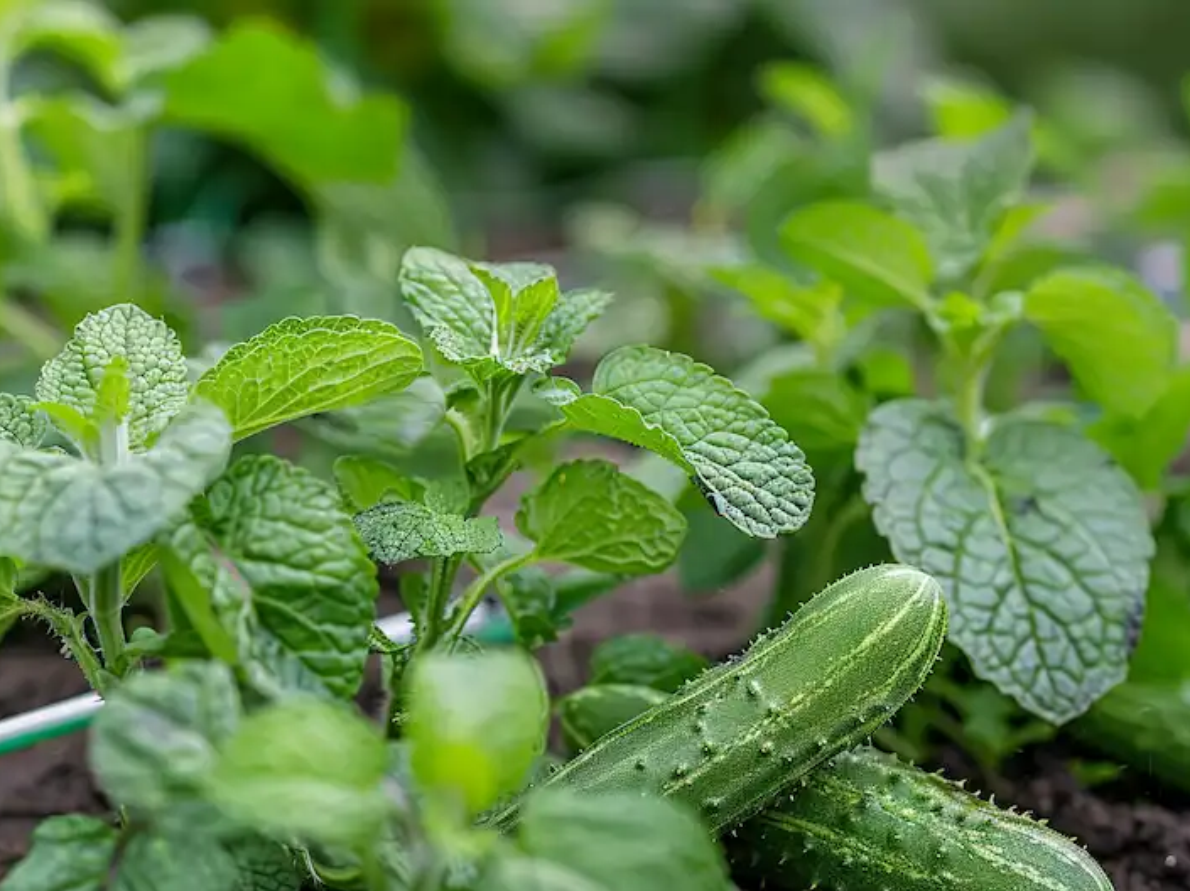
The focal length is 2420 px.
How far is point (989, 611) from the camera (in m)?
0.55
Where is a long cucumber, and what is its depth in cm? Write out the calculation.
Location: (775, 701)
Opposite edges: (498, 826), (944, 606)
Size in pixels = √((944 - 498)² + (826 - 606)²) = 497 px
True size ≈ 10.6 cm
Depth = focal length · true size / size in pixels = 2420 · 10.6 / 497 = 51.6 cm
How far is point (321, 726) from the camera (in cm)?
43.4
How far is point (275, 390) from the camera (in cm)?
48.6
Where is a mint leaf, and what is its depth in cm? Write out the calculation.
Location: (1015, 547)
Opposite edges: (897, 402), (1123, 675)
Size in pixels = √((1123 - 897)² + (675 - 402)²) = 354 px
True size ≈ 8.3 cm
Depth = focal length · true size / size in pixels = 2420 · 8.3 / 354 = 56.7 cm
